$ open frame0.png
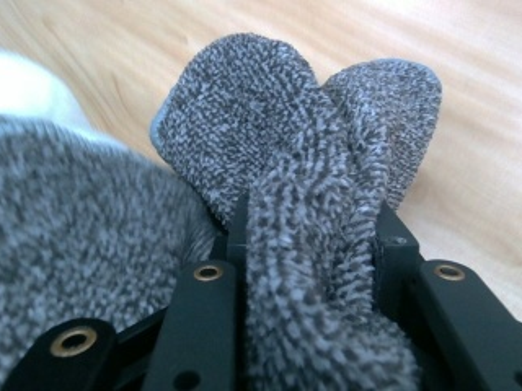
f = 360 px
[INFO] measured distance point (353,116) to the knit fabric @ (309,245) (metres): 0.048
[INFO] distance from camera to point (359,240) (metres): 0.082
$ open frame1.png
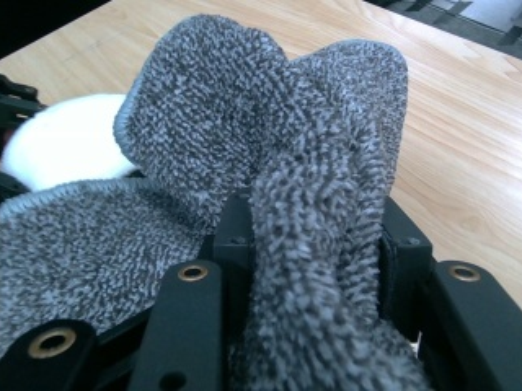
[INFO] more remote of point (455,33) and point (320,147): point (455,33)
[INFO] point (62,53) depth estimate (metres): 0.422
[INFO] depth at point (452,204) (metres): 0.249
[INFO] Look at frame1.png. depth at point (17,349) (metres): 0.057
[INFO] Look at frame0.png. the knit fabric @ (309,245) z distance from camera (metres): 0.076
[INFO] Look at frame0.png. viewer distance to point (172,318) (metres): 0.062
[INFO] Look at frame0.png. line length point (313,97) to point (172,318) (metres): 0.072
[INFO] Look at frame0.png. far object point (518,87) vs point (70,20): point (70,20)
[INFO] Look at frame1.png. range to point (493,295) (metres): 0.064
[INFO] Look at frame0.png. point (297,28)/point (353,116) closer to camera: point (353,116)
